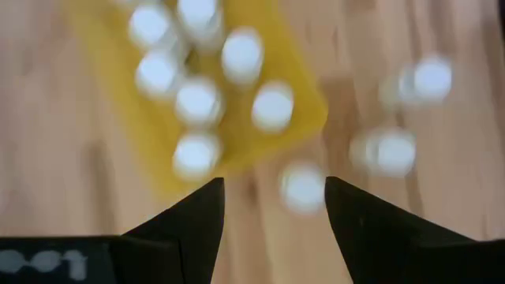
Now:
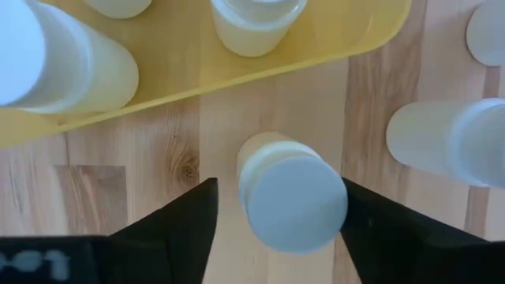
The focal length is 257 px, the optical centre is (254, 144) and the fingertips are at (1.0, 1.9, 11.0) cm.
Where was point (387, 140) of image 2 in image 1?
[349, 158]
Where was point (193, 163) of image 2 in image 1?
[254, 190]
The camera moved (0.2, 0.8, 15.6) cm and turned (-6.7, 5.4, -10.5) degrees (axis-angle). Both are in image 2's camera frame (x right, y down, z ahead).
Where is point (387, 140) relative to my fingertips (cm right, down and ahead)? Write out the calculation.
Same point in image 1: (349, 158)
Lens distortion: small
Corrected for the turn = (349, 158) rotated by (6.7, -5.4, 10.5) degrees = (321, 142)
Shift in x = 321 - 387 = -66 px
Pixels from centre = 321 - 254 = 67 px
Depth = (focal length * move right - pixels from centre * move ahead) / shift = (257 * 0.2 - 67 * 15.6) / (-66) = (51.4 - 1045.2) / (-66) = -993.8 / (-66) = 15.1 cm
Right of the camera = (x - centre x) * depth / focal length = (387 - 254) * 15.1 / 257 = 7.8 cm
Down from the camera = (y - centre y) * depth / focal length = (140 - 144) * 15.1 / 257 = -0.2 cm
From the fingertips = (right, down, depth) - fingertips = (7.8, -0.2, 15.1) - (1.0, 1.9, 11.0) = (6.8, -2.1, 4.1) cm
If I closed now, would that point be between the fingertips? no
